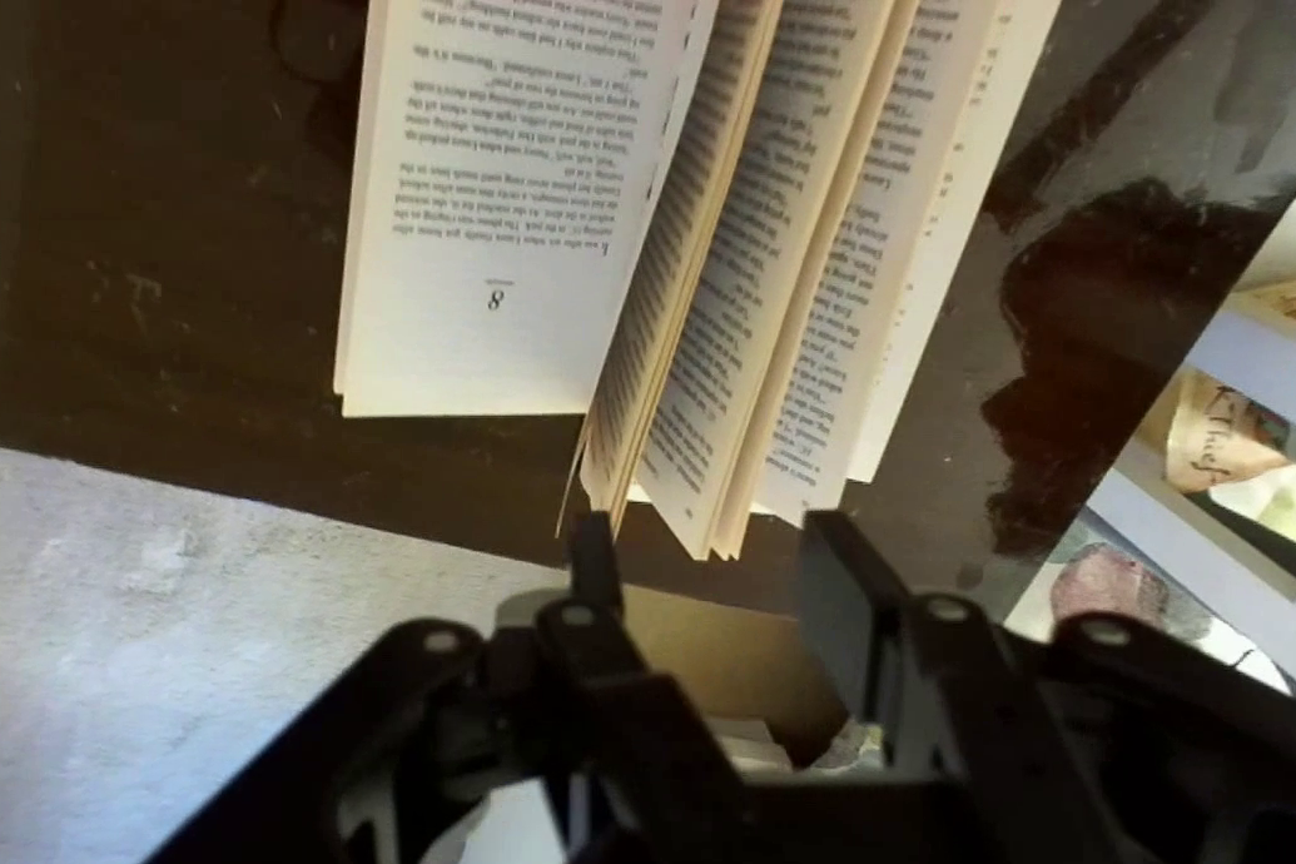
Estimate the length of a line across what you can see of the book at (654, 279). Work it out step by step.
Real size ≈ 21.5 cm
Edges: (344, 279), (949, 279)
Apparent size = 949 - 344 = 605 px
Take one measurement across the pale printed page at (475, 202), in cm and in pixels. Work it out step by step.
Real size ≈ 10.4 cm
Edges: (364, 192), (648, 218)
Apparent size = √((648 - 364)² + (218 - 192)²) = 285 px
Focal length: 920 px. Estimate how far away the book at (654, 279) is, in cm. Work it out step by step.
Distance = focal length · real size / apparent size = 920 · 21.5 / 605 = 32.7 cm
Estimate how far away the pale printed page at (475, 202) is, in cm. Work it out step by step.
Distance = focal length · real size / apparent size = 920 · 10.4 / 285 = 33.6 cm
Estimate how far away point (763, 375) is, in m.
0.295
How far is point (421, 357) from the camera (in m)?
0.357
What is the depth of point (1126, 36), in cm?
36.0
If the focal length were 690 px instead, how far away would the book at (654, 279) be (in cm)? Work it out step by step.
Distance = focal length · real size / apparent size = 690 · 21.5 / 605 = 24.5 cm
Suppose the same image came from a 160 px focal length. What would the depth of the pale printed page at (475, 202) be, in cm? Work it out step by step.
Distance = focal length · real size / apparent size = 160 · 10.4 / 285 = 5.8 cm
